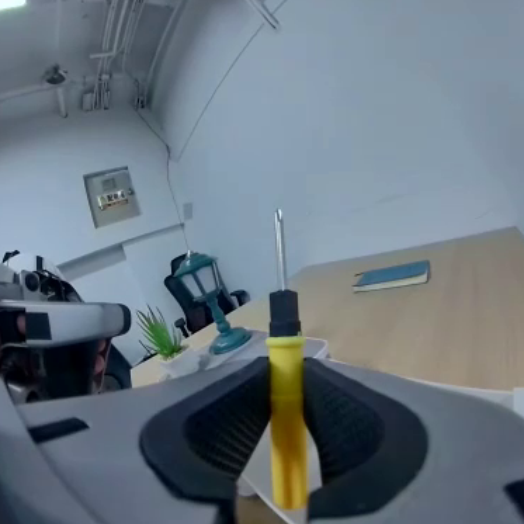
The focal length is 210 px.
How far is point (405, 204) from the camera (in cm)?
75.4
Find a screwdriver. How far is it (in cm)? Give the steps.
Location: (285, 340)
Opposite edges: (269, 359), (303, 359)
Size in pixels = 303 - 269 = 34 px
Actual size ≈ 1.7 cm
Distance = focal length * actual size / size in pixels = 210 * 1.7 / 34 = 10.5 cm
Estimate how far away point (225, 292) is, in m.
2.129
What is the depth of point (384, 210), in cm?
82.5
